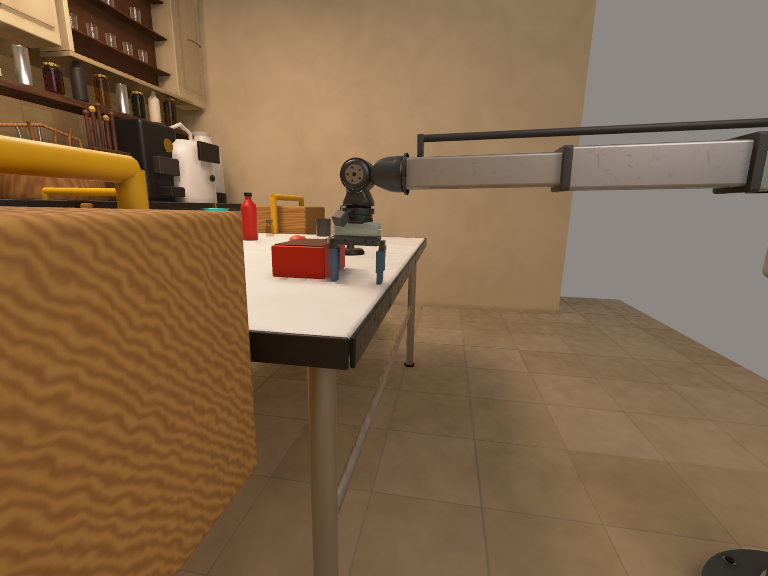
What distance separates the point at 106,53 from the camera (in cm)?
262.0

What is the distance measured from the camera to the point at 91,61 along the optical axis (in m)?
2.330

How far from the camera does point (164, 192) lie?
8.581 ft

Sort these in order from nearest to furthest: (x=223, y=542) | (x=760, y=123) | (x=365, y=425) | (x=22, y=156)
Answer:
(x=22, y=156)
(x=760, y=123)
(x=365, y=425)
(x=223, y=542)

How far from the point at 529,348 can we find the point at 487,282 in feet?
3.168

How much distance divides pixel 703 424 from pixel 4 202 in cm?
302.3

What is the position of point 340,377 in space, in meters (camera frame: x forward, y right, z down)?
(2.008, -0.235, 0.484)

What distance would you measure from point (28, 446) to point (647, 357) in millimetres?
2868

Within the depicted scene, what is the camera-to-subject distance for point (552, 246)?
3.169 m

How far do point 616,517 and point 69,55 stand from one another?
11.423 feet

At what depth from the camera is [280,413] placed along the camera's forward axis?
5.421 feet

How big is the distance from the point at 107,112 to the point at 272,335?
9.182 ft

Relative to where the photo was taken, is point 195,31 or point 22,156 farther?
point 195,31

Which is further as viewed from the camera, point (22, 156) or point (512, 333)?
point (512, 333)

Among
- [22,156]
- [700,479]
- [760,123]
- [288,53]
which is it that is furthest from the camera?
[288,53]

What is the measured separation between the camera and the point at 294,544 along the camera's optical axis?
101.6cm

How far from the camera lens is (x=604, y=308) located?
351.2 centimetres

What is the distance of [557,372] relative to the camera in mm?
2116

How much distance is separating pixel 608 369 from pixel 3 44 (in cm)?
404.8

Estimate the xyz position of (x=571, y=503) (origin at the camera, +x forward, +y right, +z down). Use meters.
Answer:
(1.175, 0.594, 0.682)

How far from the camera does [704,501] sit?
46.94 inches

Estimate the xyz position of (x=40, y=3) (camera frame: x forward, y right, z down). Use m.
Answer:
(2.016, -1.866, -1.546)
